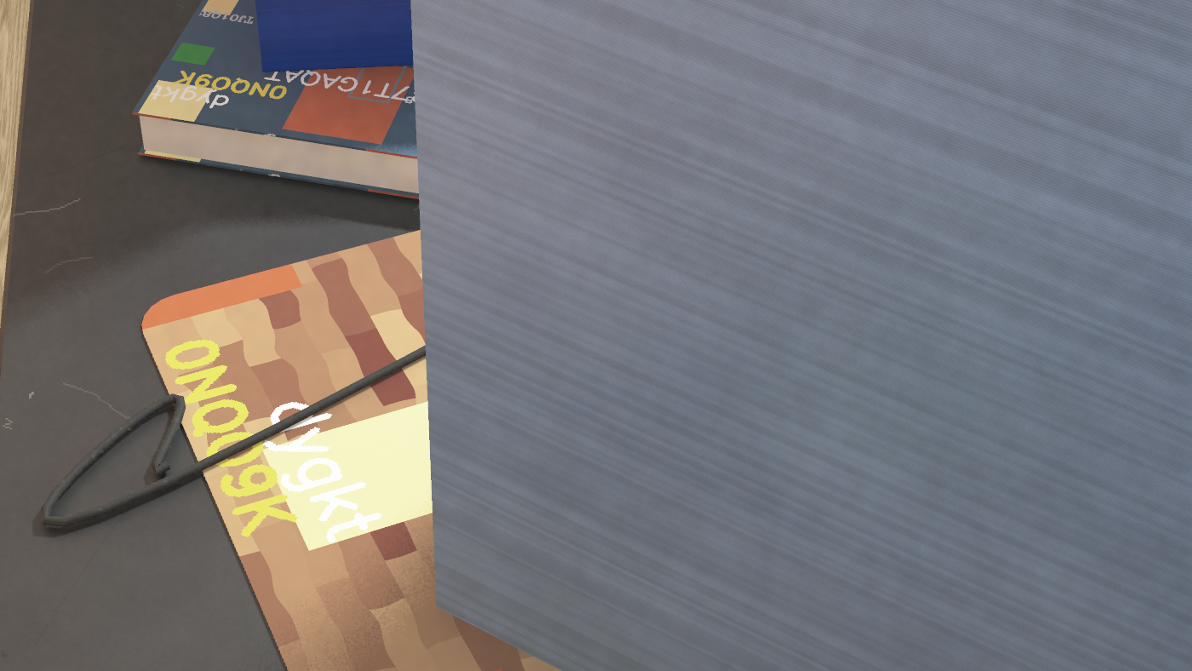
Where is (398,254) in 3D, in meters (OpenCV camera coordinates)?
(-0.068, -0.028, 0.751)

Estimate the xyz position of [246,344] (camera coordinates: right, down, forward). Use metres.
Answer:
(-0.115, 0.003, 0.717)

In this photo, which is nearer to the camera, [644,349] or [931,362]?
[931,362]

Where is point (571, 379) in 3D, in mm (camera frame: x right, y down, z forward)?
(-6, 11, 541)

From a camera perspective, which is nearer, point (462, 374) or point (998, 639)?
point (998, 639)

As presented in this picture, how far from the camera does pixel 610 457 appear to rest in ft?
1.806

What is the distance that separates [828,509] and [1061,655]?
63 millimetres

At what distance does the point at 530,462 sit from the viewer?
57.0 centimetres

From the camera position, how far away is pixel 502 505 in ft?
1.930

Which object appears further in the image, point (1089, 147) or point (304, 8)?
point (304, 8)

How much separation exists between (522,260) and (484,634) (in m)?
0.149

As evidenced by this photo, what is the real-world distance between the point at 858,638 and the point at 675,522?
2.13 inches

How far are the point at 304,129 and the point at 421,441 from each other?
0.144 m

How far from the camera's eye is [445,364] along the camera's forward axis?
56.5 cm

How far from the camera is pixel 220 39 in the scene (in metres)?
0.809

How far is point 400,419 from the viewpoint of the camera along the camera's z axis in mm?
693

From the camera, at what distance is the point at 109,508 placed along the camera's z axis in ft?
2.161

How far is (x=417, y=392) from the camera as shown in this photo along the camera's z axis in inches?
27.64

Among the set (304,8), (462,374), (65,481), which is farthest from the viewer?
(304,8)

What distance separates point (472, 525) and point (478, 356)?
0.217 feet

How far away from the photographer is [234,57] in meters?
0.801

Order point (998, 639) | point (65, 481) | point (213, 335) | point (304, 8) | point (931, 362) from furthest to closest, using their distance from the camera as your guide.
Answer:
point (304, 8) > point (213, 335) > point (65, 481) > point (998, 639) > point (931, 362)

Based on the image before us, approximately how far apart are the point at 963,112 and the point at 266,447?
12.61 inches
